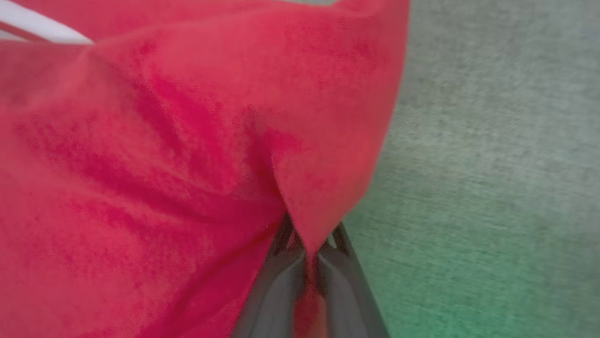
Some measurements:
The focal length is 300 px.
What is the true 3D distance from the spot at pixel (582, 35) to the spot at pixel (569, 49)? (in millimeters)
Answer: around 6 millimeters
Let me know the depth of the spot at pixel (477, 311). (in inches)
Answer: around 3.5 inches
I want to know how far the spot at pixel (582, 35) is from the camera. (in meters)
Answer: around 0.083 meters
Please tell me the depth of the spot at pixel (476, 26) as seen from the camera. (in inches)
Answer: around 3.5 inches
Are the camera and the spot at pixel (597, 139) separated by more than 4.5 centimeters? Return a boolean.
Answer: true
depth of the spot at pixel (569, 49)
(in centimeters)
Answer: around 8.4 centimeters
